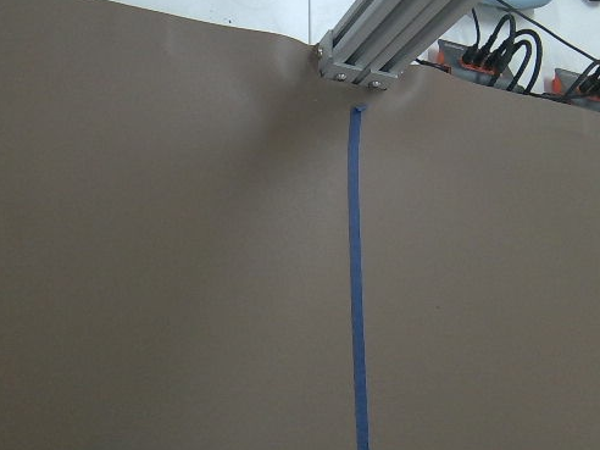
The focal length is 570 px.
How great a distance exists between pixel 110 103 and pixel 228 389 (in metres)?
0.22

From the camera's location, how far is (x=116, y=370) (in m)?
0.36

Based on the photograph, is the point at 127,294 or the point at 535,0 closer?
the point at 127,294

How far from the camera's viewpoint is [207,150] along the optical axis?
0.42m

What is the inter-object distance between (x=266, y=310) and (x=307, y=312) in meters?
0.03

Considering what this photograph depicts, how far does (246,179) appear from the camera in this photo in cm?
42.7

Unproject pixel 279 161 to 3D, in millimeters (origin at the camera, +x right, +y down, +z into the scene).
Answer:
(-16, -49, 442)

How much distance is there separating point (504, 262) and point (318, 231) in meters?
0.18

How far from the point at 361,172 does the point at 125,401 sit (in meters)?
0.25

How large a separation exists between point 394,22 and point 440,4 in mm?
34

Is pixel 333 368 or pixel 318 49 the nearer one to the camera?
pixel 333 368

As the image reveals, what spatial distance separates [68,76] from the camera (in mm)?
393

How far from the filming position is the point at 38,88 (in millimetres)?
383

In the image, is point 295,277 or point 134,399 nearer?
point 134,399

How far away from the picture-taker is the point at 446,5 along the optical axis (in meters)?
0.40

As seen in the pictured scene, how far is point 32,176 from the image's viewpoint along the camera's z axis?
366mm

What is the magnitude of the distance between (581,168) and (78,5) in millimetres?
479

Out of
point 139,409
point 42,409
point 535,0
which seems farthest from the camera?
point 535,0

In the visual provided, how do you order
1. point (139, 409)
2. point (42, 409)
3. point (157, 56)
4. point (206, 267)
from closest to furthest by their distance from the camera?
1. point (42, 409)
2. point (139, 409)
3. point (206, 267)
4. point (157, 56)

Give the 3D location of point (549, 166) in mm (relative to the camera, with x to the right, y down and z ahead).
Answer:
(238, -56, 556)

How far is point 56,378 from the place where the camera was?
0.34 meters

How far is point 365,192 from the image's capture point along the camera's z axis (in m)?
0.47

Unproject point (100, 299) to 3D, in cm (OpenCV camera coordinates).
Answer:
(-13.0, 4.9, 36.4)
